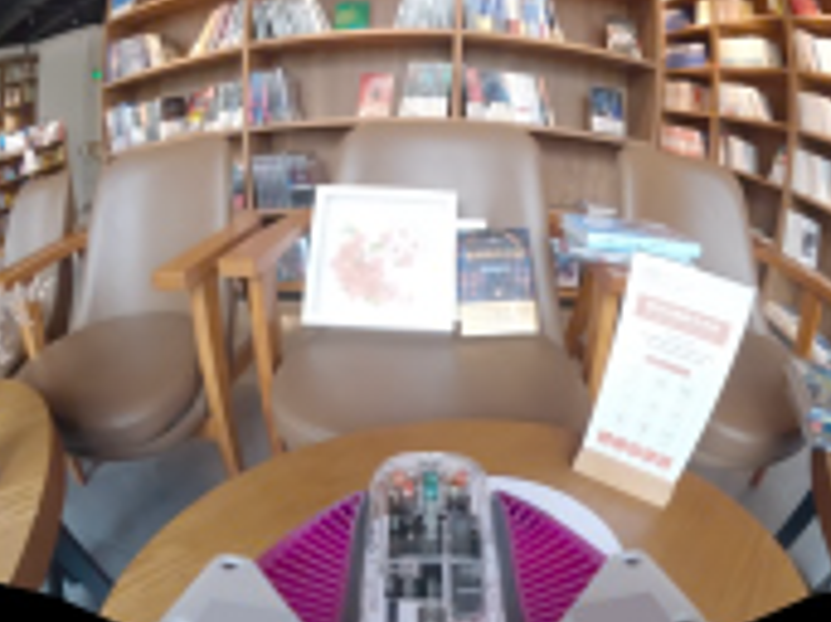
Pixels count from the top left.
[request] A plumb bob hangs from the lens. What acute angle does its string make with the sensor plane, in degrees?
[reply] 25°
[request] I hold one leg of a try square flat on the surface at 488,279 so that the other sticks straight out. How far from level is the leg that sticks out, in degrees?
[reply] 37°
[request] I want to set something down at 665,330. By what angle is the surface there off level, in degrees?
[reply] 87°
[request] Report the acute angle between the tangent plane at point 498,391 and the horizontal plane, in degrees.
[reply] 1°
